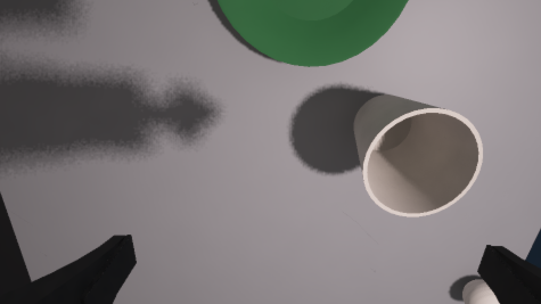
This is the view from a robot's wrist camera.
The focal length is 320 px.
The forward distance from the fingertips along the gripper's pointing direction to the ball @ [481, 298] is 0.201 m.
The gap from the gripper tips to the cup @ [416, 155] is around 0.232 m.
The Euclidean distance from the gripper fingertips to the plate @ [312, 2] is 0.241 m.
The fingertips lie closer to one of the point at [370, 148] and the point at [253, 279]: the point at [370, 148].
